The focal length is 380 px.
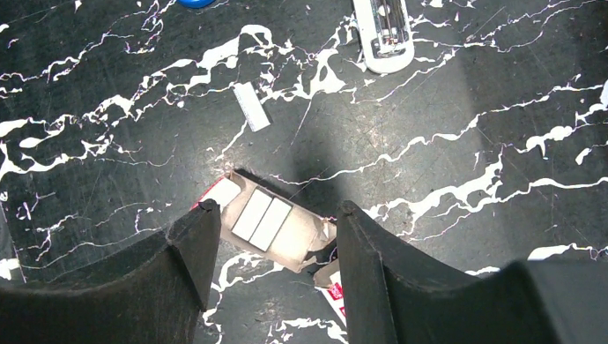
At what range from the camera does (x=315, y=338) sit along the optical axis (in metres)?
0.252

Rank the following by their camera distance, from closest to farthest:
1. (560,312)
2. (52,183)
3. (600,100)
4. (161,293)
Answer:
(560,312), (161,293), (600,100), (52,183)

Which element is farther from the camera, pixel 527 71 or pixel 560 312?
pixel 527 71

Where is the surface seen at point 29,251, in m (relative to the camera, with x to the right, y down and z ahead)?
(-0.191, 0.055, 0.260)

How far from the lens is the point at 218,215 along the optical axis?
5.66 inches

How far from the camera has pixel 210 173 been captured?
9.82 inches

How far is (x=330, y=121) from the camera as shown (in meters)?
0.243

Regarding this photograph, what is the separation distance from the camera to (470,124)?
0.779ft

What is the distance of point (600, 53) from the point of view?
230 millimetres

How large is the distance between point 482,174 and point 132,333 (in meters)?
0.223

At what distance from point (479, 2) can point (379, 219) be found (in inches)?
5.80

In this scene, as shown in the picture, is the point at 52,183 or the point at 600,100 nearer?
the point at 600,100

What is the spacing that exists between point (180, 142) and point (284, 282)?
0.114 metres

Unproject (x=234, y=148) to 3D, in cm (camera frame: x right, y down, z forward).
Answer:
(-4.5, -1.5, 24.7)

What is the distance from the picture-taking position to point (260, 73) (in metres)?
0.243

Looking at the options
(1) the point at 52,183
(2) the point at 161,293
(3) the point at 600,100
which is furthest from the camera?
(1) the point at 52,183

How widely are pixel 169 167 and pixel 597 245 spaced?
274mm

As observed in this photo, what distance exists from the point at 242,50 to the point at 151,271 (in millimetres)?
191

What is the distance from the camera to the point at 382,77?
23.9 cm

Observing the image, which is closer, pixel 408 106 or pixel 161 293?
pixel 161 293

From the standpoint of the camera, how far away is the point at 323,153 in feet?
0.801

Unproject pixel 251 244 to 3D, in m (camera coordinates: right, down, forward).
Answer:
(-0.034, 0.046, 0.245)

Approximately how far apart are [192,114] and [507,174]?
203 millimetres
